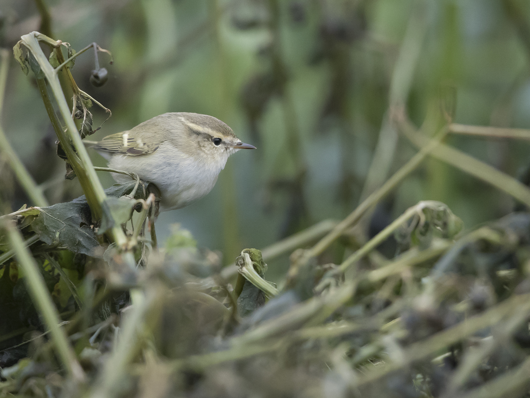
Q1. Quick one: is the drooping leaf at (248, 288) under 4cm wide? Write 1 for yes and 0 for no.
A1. 1

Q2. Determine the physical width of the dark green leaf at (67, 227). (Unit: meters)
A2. approximately 0.034m

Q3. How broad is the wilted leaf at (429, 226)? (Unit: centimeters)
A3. approximately 2.1cm

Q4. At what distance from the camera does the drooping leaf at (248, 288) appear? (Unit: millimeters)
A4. approximately 390mm

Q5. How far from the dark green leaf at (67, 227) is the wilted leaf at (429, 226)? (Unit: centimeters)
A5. approximately 19.9cm

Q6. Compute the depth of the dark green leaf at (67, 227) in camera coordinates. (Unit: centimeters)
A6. approximately 38.2cm

